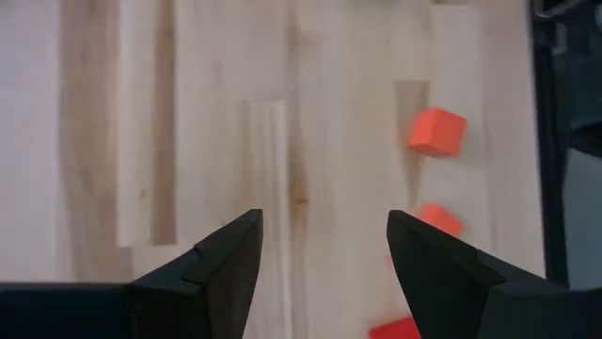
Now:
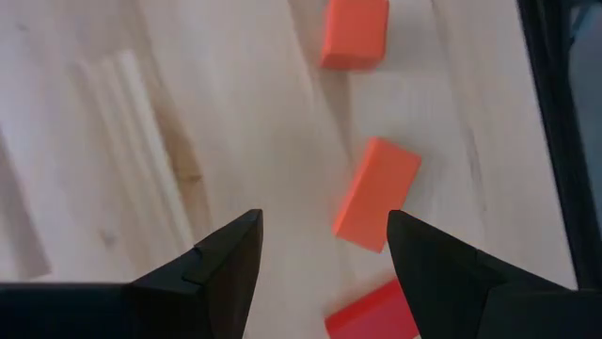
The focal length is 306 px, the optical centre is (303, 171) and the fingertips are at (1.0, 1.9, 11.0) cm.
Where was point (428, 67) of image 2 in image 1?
[477, 166]
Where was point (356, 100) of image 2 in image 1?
[426, 175]
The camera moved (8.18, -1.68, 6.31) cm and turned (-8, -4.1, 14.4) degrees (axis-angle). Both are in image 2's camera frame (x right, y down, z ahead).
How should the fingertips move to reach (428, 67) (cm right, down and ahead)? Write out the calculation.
Match in image 1: (477, 166)
Lens distortion: small
Without the rotation = (477, 166) rotated by (8, 4.1, -14.4) degrees = (499, 73)
Parallax in x = 499 - 428 = 71 px
Pixels from centre = 499 - 303 = 196 px
Depth = (focal length * move right - pixels from centre * move ahead) / parallax = (306 * 8.18 - 196 * 6.31) / 71 = (2503.08 - 1236.76) / 71 = 1266.32 / 71 = 17.8 cm
Right of the camera = (x - centre x) * depth / focal length = (428 - 303) * 17.8 / 306 = 7.3 cm
Down from the camera = (y - centre y) * depth / focal length = (67 - 171) * 17.8 / 306 = -6.0 cm
From the fingertips = (right, down, depth) - fingertips = (7.3, -6.0, 17.8) - (1.0, 1.9, 11.0) = (6.3, -7.9, 6.8) cm
Would closing now pinch that exact spot? no
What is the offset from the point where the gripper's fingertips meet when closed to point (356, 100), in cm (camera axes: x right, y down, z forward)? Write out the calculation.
Match in image 1: (426, 175)
Lens distortion: small
Without the rotation = (426, 175) rotated by (8, 4.1, -14.4) degrees = (446, 97)
Parallax in x = 446 - 356 = 90 px
Pixels from centre = 446 - 303 = 143 px
Depth = (focal length * move right - pixels from centre * move ahead) / parallax = (306 * 8.18 - 143 * 6.31) / 90 = (2503.08 - 902.33) / 90 = 1600.75 / 90 = 17.8 cm
Right of the camera = (x - centre x) * depth / focal length = (356 - 303) * 17.8 / 306 = 3.1 cm
Down from the camera = (y - centre y) * depth / focal length = (100 - 171) * 17.8 / 306 = -4.1 cm
From the fingertips = (right, down, depth) - fingertips = (3.1, -4.1, 17.8) - (1.0, 1.9, 11.0) = (2.1, -6.0, 6.8) cm
Would closing now pinch that exact spot? no
